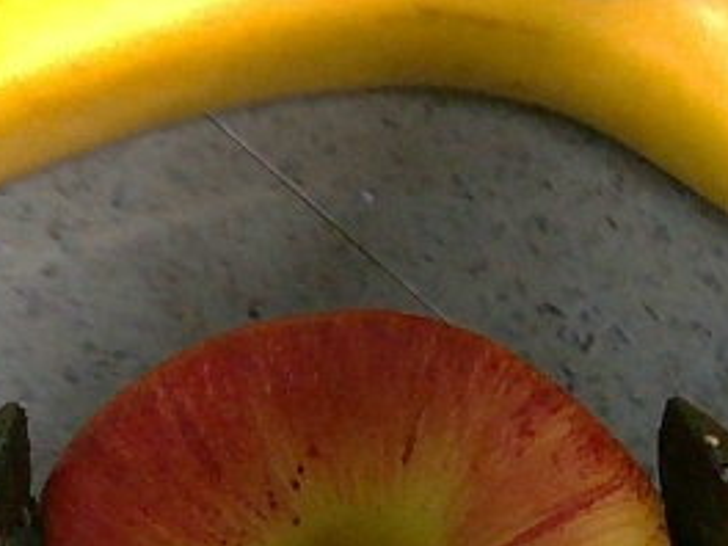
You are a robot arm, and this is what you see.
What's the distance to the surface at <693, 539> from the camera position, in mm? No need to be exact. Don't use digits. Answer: Ninety-five millimetres.
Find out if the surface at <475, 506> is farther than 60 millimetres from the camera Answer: Yes.
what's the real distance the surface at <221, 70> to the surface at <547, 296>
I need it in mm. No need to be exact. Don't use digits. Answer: Fifty-eight millimetres.
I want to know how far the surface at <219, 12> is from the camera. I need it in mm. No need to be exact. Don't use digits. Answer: One hundred forty-seven millimetres.
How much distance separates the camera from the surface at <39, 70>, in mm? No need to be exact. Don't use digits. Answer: One hundred forty-eight millimetres.
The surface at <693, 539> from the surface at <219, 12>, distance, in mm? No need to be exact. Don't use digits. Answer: Ninety millimetres.
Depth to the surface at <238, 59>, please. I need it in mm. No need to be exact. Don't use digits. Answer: One hundred fifty-three millimetres.
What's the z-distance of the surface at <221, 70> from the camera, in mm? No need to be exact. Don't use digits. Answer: One hundred fifty-five millimetres.
